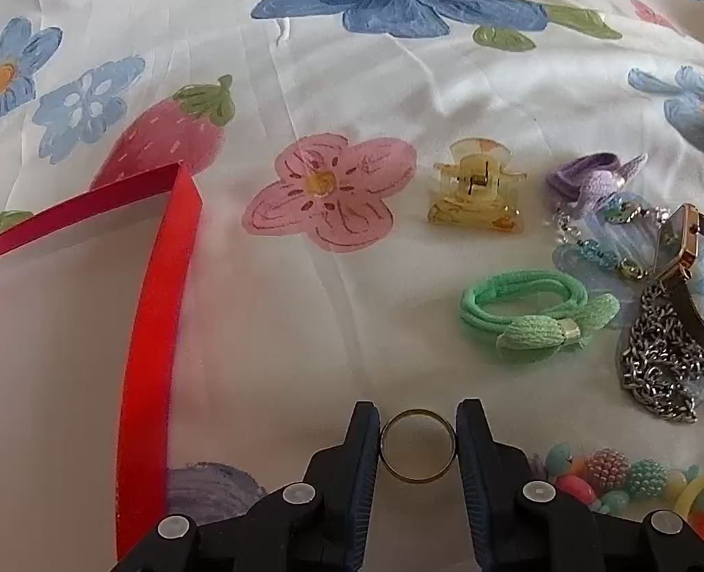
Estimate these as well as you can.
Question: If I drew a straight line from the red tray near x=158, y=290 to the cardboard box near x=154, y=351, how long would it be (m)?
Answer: around 0.023 m

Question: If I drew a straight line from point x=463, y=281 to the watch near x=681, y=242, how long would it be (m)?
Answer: around 0.086 m

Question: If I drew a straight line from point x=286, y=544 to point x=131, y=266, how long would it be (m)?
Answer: around 0.159 m

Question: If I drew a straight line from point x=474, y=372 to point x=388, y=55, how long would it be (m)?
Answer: around 0.214 m

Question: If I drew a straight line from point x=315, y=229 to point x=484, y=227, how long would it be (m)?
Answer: around 0.070 m

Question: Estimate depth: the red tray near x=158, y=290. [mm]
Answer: around 144 mm

